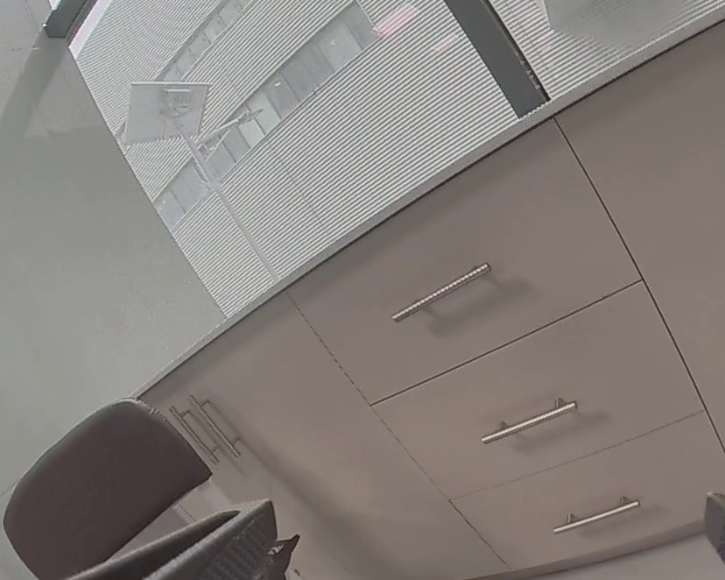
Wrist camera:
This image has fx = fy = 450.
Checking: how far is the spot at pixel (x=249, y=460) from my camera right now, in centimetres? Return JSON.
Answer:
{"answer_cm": 91}
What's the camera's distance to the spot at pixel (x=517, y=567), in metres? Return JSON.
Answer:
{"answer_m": 0.75}
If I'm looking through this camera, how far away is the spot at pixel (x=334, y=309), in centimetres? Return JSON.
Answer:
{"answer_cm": 66}
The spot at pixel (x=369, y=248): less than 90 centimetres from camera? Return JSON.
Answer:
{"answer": true}
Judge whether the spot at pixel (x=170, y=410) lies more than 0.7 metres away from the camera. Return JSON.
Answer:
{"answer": true}
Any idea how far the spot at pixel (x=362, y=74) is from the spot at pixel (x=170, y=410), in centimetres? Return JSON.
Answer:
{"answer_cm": 83}
